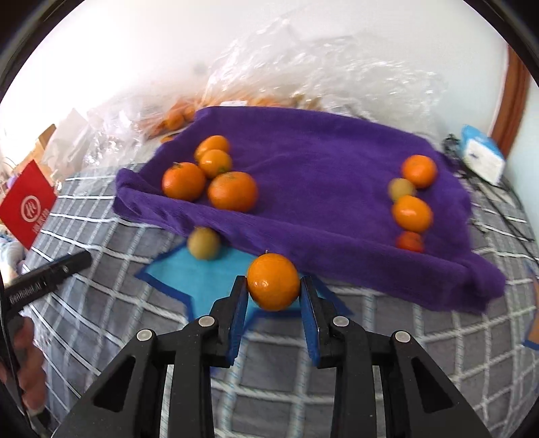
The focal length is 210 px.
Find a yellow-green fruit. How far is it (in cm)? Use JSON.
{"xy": [202, 242], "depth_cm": 14.6}
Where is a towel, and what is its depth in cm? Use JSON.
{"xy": [322, 170], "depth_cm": 20.6}
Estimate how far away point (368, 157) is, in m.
0.225
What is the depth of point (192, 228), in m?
0.157
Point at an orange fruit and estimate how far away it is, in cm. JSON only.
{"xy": [272, 276], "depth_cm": 10.6}
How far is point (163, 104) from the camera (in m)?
0.277
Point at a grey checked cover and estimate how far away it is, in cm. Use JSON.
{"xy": [272, 393], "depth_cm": 9.7}
